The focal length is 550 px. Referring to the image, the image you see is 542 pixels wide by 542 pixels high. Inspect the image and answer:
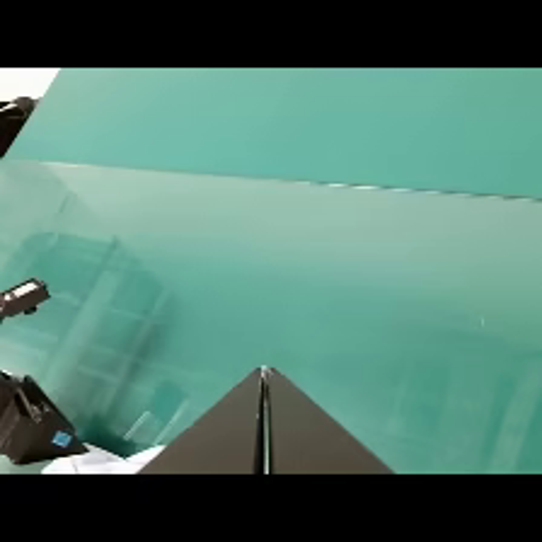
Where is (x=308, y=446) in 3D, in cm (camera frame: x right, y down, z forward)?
(1.6, 3.1, 11.7)

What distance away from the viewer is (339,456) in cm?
11.2

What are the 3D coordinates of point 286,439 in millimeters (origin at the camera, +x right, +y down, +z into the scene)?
(12, 31, 127)

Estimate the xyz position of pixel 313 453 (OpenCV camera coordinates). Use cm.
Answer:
(1.6, 3.1, 11.4)

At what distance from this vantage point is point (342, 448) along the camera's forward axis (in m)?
0.116

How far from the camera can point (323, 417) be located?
5.23 inches

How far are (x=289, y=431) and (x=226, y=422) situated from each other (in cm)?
1.5

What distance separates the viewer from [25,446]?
53.9 centimetres

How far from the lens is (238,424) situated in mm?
125

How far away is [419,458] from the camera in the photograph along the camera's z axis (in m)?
0.499

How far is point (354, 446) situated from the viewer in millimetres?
118

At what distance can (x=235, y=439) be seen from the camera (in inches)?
4.63

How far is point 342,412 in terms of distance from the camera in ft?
1.759
